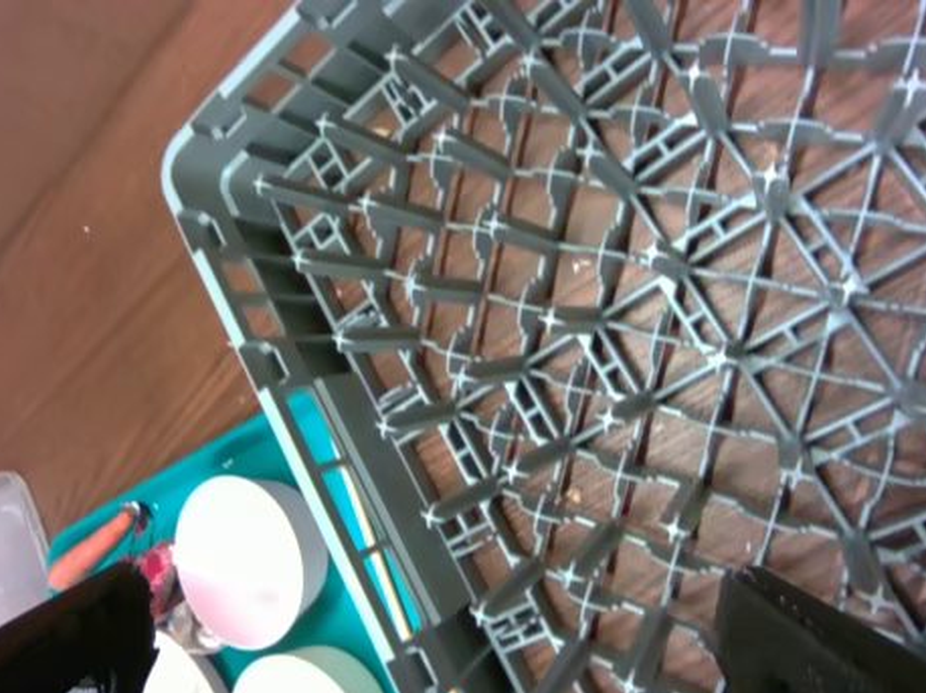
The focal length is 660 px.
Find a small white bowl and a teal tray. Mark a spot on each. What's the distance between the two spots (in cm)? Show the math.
Small white bowl: at (249, 554), depth ≈ 46.7 cm
Teal tray: at (245, 455), depth ≈ 51.4 cm
Difference across the image ≈ 6.6 cm
Depth difference = 51.4 - 46.7 = 4.7 cm
Total distance = sqrt(difference across the image^2 + depth difference^2) = sqrt(6.6^2 + 4.7^2) = 8.1 cm
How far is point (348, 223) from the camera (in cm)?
45.1
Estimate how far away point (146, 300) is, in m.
0.568
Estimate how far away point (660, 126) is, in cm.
34.7
